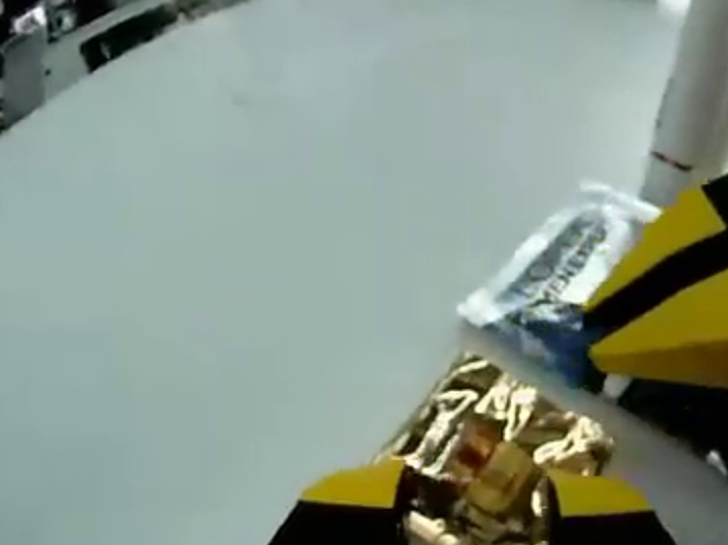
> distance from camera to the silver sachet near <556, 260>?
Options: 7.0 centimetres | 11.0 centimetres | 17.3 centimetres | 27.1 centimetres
17.3 centimetres
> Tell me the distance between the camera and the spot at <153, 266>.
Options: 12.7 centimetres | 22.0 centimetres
22.0 centimetres
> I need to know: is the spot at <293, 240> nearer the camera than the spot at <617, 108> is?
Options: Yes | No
Yes
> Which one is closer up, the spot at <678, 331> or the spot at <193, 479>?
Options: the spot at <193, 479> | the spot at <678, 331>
the spot at <678, 331>
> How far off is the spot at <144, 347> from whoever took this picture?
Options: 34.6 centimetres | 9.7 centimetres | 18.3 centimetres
18.3 centimetres
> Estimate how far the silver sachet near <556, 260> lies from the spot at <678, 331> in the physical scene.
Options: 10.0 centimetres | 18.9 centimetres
10.0 centimetres
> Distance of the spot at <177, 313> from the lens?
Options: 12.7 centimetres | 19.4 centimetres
19.4 centimetres
